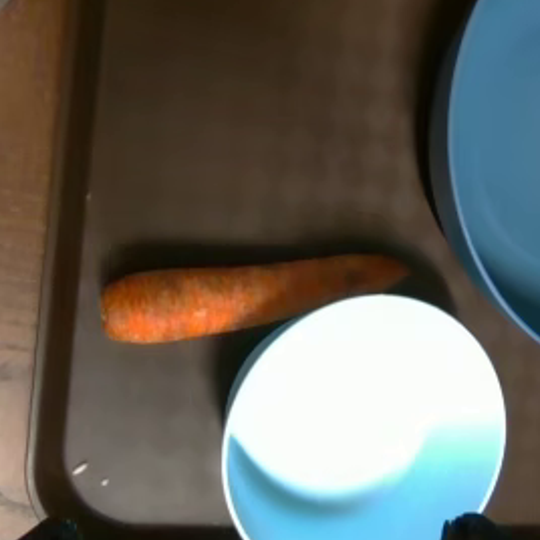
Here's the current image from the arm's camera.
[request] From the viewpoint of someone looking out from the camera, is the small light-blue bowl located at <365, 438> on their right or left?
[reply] right
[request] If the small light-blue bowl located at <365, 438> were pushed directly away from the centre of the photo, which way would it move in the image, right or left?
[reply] right
